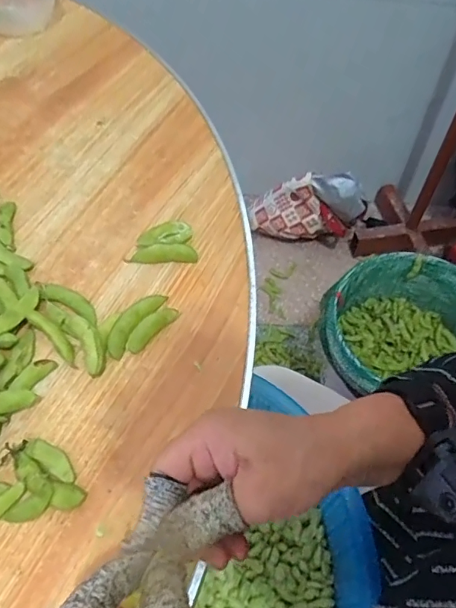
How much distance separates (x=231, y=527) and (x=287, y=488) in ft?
0.104

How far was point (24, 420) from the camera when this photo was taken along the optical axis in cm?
32.6

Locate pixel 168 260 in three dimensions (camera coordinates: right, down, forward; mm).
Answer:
(-47, -35, 400)

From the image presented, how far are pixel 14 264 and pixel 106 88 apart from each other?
10.15 inches

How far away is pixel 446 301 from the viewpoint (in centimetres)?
93.3

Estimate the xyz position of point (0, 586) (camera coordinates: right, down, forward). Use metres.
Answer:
(-0.124, 0.156, 0.273)

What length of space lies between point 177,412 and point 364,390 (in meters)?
0.519

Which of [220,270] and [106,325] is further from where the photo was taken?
[220,270]

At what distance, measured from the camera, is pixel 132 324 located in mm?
358

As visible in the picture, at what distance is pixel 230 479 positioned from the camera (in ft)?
0.783

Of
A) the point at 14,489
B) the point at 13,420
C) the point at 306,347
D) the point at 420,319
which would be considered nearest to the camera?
the point at 14,489

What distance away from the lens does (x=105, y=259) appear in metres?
0.404

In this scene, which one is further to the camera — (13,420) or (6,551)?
(13,420)

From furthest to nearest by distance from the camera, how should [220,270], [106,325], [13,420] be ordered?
[220,270] > [106,325] > [13,420]

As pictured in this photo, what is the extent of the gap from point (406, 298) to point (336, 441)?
819 mm

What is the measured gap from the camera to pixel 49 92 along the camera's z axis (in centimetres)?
53.7

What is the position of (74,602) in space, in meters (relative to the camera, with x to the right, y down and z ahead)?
(-0.064, 0.126, 0.205)

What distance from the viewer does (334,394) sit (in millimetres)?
593

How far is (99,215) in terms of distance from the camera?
43.2 centimetres

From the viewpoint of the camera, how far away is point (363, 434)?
250mm

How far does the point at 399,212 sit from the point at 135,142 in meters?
1.118

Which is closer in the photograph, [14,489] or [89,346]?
[14,489]

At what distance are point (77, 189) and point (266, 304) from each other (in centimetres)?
88.9
